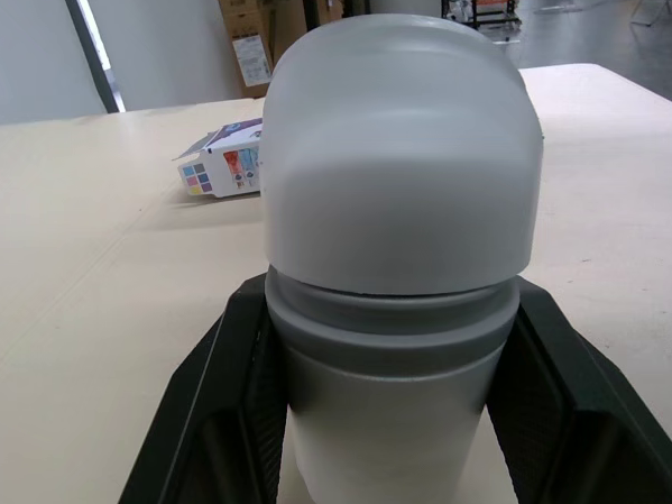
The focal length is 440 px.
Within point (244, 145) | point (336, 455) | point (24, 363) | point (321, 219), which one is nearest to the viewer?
point (321, 219)

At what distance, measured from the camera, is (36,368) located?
190 mm

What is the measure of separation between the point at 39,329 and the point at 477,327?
0.742ft

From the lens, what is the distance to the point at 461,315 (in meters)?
0.062

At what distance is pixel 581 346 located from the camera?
0.213ft

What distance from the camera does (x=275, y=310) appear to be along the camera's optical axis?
0.229 ft

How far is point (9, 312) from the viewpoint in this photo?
0.232 metres

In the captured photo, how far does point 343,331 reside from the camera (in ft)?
0.210

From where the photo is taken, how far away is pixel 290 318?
68 millimetres

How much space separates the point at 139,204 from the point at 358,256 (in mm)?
313

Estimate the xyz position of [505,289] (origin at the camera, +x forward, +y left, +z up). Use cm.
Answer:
(6.6, -2.6, -0.6)

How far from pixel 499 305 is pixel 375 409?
0.025m

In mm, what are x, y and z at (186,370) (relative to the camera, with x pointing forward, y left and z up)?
(64, 22, -17)

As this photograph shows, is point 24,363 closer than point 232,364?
No

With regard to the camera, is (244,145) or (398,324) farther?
(244,145)

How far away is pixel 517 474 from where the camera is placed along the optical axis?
0.072 meters

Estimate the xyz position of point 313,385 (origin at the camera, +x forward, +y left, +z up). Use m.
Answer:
(0.071, 0.004, -0.022)

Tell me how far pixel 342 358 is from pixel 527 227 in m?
0.033

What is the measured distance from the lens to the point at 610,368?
62mm

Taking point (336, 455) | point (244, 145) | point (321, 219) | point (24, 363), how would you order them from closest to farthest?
point (321, 219)
point (336, 455)
point (24, 363)
point (244, 145)

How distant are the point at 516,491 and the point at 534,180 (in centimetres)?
5.2

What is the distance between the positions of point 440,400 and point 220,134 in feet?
0.971

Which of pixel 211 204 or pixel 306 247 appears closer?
pixel 306 247
